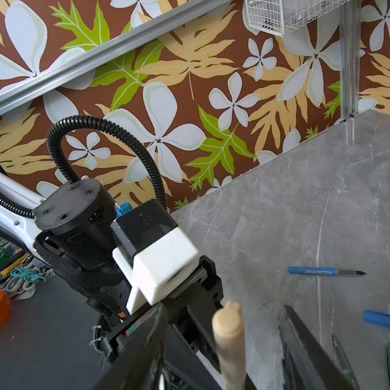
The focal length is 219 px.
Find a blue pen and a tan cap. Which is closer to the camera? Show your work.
Blue pen: at (325, 271), depth ≈ 37.9 cm
Tan cap: at (229, 337), depth ≈ 8.3 cm
Compare the depths: 8.3 < 37.9
Answer: tan cap
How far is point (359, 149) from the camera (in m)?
0.573
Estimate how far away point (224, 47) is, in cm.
54.5
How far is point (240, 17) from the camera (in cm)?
52.3
